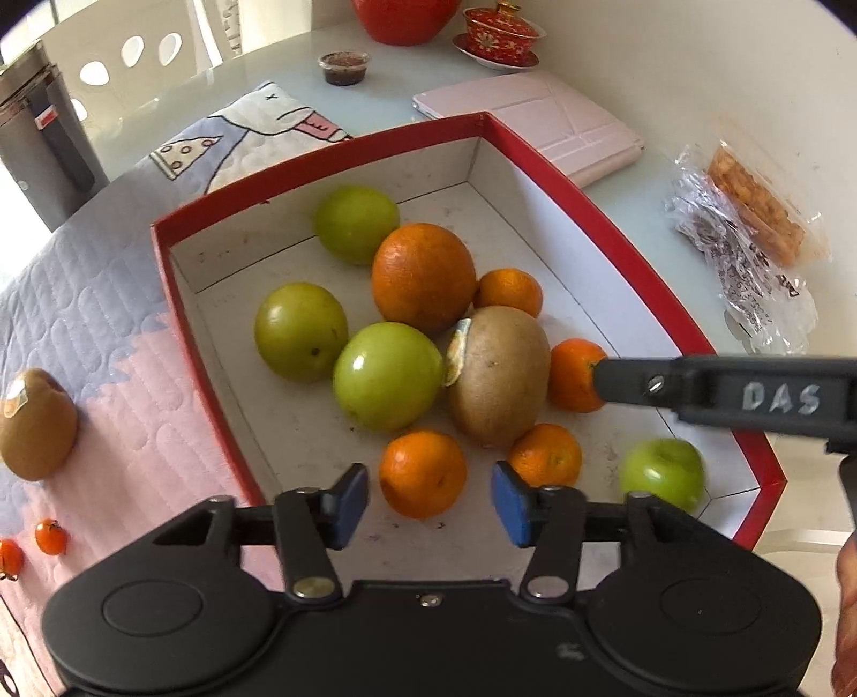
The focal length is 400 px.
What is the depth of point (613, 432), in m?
0.219
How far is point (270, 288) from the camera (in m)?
0.222
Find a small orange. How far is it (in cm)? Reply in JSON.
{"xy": [546, 455], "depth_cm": 18.0}
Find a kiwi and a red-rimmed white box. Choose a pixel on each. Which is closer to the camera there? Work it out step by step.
Kiwi: pixel (495, 400), depth ≈ 17.4 cm
Red-rimmed white box: pixel (465, 175), depth ≈ 27.2 cm
Comparison: 17.4 < 27.2
Closer to the camera: kiwi
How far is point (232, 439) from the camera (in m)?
0.137
